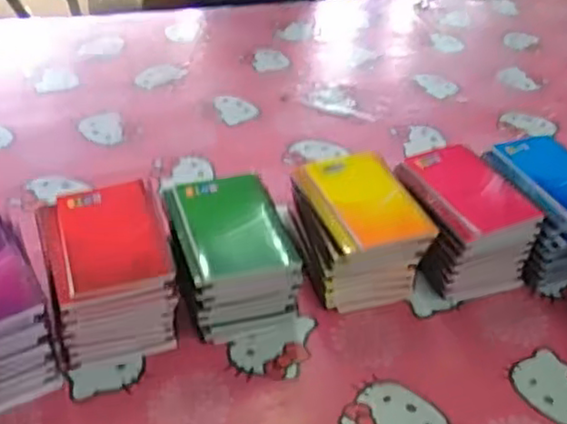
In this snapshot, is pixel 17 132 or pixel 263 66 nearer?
pixel 17 132

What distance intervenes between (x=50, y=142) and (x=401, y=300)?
47.0 cm

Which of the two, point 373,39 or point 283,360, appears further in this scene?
point 373,39

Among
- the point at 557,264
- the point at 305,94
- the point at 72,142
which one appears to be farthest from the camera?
the point at 305,94

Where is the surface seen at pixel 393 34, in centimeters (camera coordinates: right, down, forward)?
(19.2, -31.0, 116.0)

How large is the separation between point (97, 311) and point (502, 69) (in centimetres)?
78.8

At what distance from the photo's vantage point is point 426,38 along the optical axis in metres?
1.14

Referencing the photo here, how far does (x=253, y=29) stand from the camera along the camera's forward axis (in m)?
1.14

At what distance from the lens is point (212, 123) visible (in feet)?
2.91

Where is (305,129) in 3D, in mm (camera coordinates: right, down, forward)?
(30, -110, 891)

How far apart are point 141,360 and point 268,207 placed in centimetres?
18.0

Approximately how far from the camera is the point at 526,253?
66.7 cm

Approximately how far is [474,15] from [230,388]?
93.8 cm

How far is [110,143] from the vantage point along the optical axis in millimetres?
839

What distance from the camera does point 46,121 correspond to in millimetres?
863

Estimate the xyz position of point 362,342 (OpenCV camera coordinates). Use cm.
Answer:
(7.2, 11.9, 61.3)

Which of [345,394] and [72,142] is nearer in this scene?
[345,394]

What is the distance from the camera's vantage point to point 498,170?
69.8cm

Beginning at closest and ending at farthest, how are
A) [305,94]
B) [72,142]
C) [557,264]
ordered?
1. [557,264]
2. [72,142]
3. [305,94]

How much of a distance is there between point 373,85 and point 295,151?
0.731 ft

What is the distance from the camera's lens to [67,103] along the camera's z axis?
2.944 feet

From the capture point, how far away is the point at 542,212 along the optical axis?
25.38 inches

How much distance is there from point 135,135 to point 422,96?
0.42 metres
